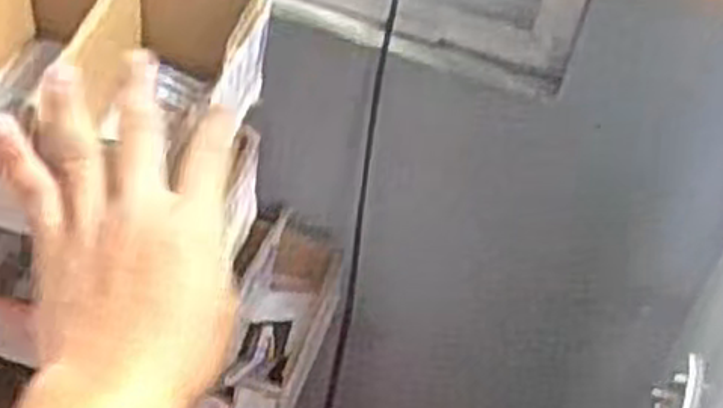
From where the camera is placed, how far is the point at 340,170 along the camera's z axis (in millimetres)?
816

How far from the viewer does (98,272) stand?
43.5cm

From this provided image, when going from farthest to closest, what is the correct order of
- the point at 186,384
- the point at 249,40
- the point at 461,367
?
the point at 461,367
the point at 249,40
the point at 186,384

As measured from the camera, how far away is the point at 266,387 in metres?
0.716

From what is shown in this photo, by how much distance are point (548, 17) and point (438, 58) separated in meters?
0.082

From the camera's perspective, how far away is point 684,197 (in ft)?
2.447

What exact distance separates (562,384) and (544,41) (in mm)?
322

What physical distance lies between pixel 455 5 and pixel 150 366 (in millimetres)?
432

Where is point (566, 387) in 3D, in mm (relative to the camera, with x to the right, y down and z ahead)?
(174, 155, 877)

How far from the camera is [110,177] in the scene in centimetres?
46.6

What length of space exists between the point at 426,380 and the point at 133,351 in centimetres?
56.7

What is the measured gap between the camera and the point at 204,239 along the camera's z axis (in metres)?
0.448

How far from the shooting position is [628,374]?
0.828 m

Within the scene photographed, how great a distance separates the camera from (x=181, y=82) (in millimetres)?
643

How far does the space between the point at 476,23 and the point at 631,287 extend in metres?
0.240

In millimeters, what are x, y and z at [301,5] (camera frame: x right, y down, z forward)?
(-42, -137, 730)

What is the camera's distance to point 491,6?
0.770 meters

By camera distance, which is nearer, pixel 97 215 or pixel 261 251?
pixel 97 215

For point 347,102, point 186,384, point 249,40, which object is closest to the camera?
point 186,384

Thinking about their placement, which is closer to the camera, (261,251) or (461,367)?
(261,251)

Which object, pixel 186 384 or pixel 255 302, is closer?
pixel 186 384

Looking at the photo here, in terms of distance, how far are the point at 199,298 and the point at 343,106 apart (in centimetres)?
38.1

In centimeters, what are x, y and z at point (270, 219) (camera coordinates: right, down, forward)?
(-6.8, 1.2, 79.4)
